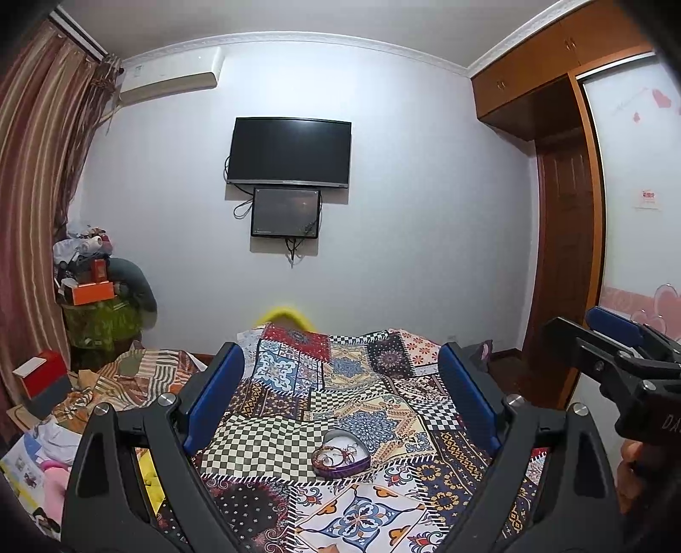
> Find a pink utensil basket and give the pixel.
I don't see any pink utensil basket in this image.
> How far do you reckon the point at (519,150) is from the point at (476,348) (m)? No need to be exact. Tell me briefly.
Approximately 1.8 meters.
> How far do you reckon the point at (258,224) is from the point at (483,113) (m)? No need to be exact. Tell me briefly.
Close to 1.9 meters.
